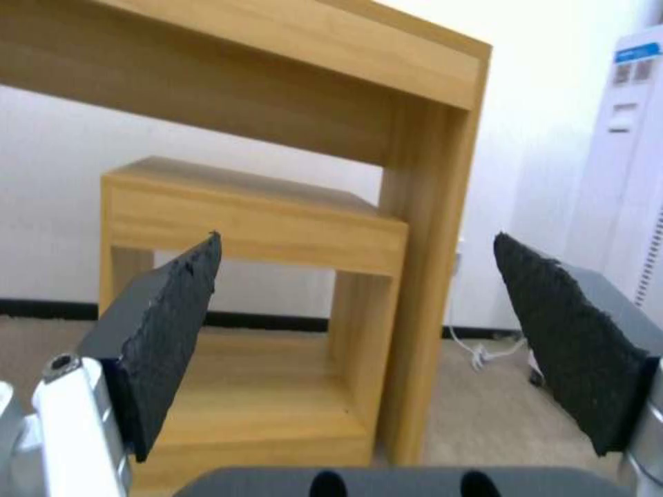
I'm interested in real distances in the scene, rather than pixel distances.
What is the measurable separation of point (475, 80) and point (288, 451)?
0.727 metres

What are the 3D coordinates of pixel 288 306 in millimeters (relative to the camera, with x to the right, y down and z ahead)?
(-182, 180, 1413)

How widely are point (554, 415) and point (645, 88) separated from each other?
90.4 centimetres

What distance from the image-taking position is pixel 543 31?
1.526 meters

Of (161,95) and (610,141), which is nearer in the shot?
(161,95)

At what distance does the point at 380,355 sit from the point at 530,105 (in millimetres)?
1335

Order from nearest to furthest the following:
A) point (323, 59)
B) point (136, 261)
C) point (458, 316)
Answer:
point (323, 59), point (136, 261), point (458, 316)

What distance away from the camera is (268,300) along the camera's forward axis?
1.382m

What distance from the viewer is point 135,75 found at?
31.38 inches

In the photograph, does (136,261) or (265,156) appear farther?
(265,156)

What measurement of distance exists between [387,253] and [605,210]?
3.097 ft

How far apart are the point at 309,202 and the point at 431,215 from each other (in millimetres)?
291

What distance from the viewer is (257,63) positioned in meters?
0.849

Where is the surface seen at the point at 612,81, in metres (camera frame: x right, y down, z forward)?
(0.999, -0.446, 1.179)

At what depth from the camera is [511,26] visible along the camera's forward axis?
1.479 meters

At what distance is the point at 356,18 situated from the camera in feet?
1.932

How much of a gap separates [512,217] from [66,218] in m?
1.870

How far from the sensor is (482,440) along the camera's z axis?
3.498ft

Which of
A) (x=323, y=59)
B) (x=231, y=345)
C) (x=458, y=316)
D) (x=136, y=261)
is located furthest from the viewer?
(x=458, y=316)

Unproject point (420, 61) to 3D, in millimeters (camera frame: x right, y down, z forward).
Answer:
(170, -270, 638)

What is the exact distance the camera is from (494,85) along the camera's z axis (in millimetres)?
1503

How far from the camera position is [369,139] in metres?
0.989

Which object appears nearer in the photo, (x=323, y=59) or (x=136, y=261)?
(x=323, y=59)
